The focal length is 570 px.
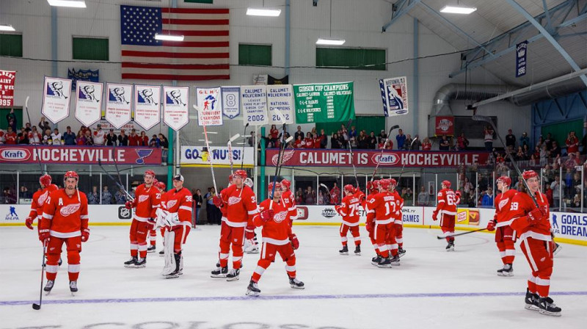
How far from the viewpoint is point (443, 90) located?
1147 inches

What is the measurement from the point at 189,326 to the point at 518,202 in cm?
431

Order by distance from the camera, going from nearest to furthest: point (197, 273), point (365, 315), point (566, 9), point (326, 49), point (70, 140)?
point (365, 315) → point (197, 273) → point (566, 9) → point (70, 140) → point (326, 49)

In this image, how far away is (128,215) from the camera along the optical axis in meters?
22.1

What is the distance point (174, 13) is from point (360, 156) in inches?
428

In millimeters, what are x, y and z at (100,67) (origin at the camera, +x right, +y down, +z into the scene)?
(-9094, -4590, 26938)

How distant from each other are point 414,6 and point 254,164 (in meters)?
11.2

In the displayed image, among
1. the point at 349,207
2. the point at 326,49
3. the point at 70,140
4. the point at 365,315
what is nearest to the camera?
the point at 365,315

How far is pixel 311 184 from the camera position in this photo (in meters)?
26.2

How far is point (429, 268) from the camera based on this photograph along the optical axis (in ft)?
36.1

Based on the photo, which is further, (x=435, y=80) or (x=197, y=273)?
(x=435, y=80)

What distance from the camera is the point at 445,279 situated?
9.56m

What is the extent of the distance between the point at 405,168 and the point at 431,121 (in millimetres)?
4451

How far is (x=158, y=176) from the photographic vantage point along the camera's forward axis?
26.3 meters

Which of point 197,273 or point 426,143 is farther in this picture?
point 426,143

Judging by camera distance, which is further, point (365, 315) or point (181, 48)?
point (181, 48)

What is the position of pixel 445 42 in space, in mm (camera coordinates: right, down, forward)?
(7880, -6315, 29672)

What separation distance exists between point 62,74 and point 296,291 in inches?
872

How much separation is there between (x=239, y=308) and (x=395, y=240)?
513 cm

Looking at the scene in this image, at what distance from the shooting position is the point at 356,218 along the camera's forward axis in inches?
516

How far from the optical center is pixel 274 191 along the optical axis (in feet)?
27.2

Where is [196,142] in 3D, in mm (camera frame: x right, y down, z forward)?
(-4276, -984, 25094)

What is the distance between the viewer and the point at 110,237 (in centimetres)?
1702
